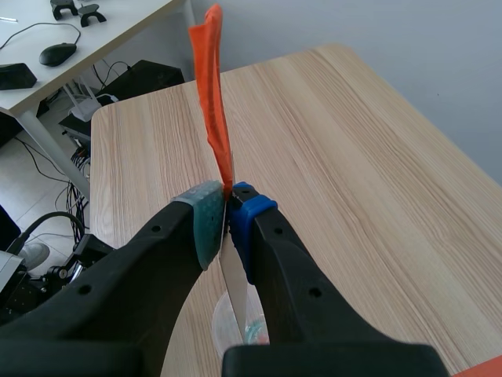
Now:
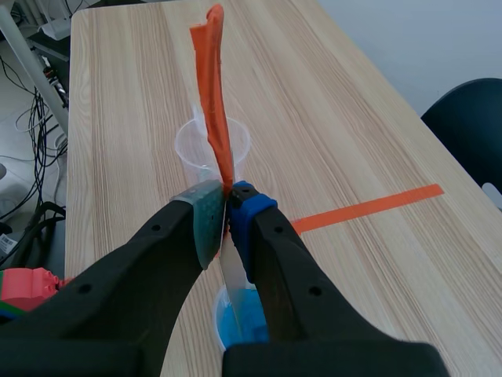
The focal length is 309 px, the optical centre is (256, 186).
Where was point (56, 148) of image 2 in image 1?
hidden
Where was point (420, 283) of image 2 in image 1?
out of view
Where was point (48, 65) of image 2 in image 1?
[80, 145]
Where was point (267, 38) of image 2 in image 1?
[304, 113]
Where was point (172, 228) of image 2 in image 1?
on the gripper
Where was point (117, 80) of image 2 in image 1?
[140, 195]
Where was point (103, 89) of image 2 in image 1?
[125, 209]
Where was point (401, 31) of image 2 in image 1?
[457, 69]
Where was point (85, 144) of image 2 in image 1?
hidden
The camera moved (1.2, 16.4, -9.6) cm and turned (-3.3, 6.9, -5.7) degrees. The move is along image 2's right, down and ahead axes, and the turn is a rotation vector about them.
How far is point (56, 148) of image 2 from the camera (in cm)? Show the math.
Match in image 1: hidden, so can't triangulate
Estimated depth ≈ 127.4 cm
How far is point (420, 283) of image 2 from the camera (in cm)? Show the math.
Match in image 1: out of view, so can't triangulate
Estimated depth ≈ 38.3 cm
